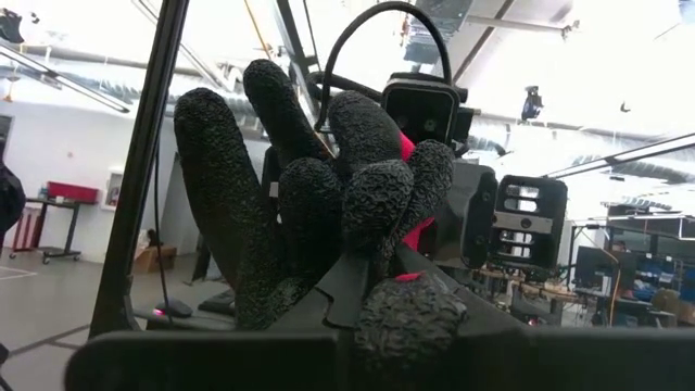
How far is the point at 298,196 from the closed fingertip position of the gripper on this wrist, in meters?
0.037

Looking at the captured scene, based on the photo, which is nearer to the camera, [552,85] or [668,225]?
[552,85]

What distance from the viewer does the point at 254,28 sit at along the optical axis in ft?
13.051

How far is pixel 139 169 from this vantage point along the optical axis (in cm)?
62.8

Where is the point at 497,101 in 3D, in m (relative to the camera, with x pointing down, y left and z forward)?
(-1.232, -1.972, 4.504)

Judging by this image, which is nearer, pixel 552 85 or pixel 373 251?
pixel 373 251

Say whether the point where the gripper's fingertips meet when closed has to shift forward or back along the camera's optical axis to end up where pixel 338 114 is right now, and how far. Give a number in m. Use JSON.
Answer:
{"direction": "forward", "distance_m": 0.036}

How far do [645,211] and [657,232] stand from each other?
1.111ft

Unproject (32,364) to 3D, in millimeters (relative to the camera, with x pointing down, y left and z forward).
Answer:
(1176, 2200, 2453)

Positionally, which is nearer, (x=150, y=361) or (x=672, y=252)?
(x=150, y=361)

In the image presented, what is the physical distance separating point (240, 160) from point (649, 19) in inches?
168.23

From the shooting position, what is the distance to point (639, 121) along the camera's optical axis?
13.960 ft

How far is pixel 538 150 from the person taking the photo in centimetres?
500.9

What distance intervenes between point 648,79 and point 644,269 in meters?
2.720

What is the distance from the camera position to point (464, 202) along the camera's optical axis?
0.620ft

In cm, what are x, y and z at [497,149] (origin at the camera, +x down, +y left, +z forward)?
(-69.7, -222.8, 509.7)

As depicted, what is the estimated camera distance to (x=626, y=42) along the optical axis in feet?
10.903

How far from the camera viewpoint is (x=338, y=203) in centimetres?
12.4

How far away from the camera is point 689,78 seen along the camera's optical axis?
3.533 metres

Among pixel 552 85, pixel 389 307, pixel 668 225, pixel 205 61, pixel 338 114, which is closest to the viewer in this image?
pixel 389 307

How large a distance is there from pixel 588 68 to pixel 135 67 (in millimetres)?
5857

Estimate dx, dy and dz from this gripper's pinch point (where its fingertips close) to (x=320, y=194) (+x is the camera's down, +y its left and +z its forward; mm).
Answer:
(-19, 19, 14)

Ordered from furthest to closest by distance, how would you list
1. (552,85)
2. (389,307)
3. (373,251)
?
(552,85) → (373,251) → (389,307)

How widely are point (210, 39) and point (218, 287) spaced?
385.1 centimetres

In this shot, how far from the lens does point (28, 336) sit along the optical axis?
9.037 ft

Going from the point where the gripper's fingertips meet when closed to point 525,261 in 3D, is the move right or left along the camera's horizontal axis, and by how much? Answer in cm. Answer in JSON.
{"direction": "right", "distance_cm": 9.6}

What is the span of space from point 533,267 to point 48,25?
619.7cm
